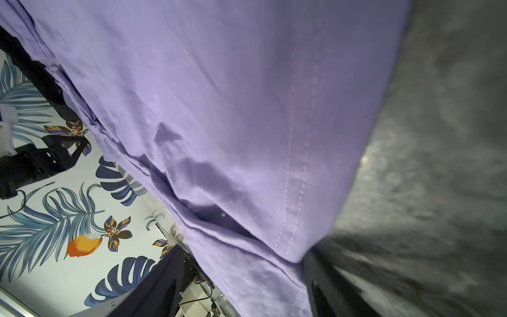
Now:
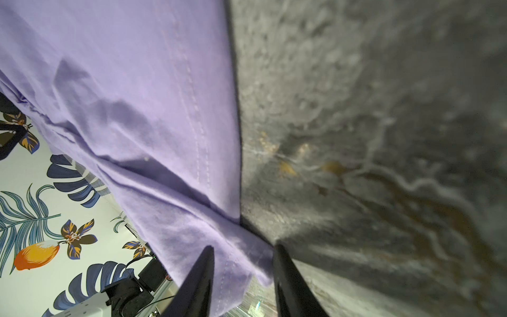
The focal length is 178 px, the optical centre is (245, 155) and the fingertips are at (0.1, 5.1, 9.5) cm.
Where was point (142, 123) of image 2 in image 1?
[224, 190]
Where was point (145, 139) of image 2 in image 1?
[226, 204]
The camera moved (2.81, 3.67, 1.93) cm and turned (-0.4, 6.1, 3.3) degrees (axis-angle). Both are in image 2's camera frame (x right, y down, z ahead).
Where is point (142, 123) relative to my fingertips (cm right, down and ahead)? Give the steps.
Same point in image 1: (224, 190)
Lens distortion: small, but non-square pixels can throw off triangulation
Estimated depth ≈ 7.9 cm
Right of the camera = (x − centre x) × depth ÷ focal length = (142 − 245) × 7.9 ÷ 178 = -4.6 cm
Down from the camera = (y − centre y) × depth ÷ focal length = (123 − 155) × 7.9 ÷ 178 = -1.4 cm
Offset = (right, down, depth) − fingertips = (-4.6, -1.4, 7.9) − (0.1, 5.1, 9.5) = (-4.7, -6.5, -1.6) cm
Between the fingers? no
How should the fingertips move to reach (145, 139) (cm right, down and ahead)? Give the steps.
Same point in image 1: (226, 204)
Lens distortion: small
Without the rotation = (226, 204) rotated by (0.4, -6.1, -3.3) degrees = (209, 205)
Disparity in y = 205 − 139 = 66 px
Pixels from centre = 205 − 155 = 50 px
Depth = (focal length × move down − pixels from centre × move ahead) ÷ disparity = (178 × 3.67 − 50 × 1.93) ÷ 66 = (653.26 − 96.5) ÷ 66 = 556.76 ÷ 66 = 8.4 cm
Right of the camera = (x − centre x) × depth ÷ focal length = (145 − 245) × 8.4 ÷ 178 = -4.7 cm
Down from the camera = (y − centre y) × depth ÷ focal length = (139 − 155) × 8.4 ÷ 178 = -0.8 cm
Offset = (right, down, depth) − fingertips = (-4.7, -0.8, 8.4) − (0.1, 5.1, 9.5) = (-4.8, -5.9, -1.1) cm
Between the fingers? no
